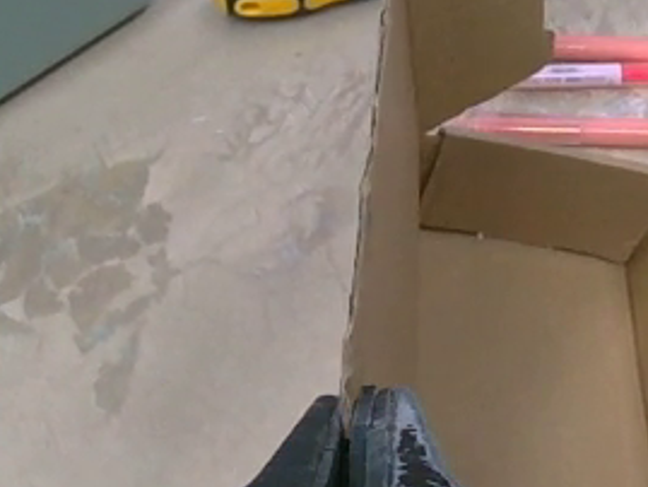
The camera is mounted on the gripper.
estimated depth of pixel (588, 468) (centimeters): 33.4
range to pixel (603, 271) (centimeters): 37.3
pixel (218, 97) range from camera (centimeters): 46.2
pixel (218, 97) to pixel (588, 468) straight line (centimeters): 23.0
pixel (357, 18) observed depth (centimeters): 48.3
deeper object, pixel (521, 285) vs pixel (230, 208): pixel (230, 208)
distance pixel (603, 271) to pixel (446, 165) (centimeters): 7.3
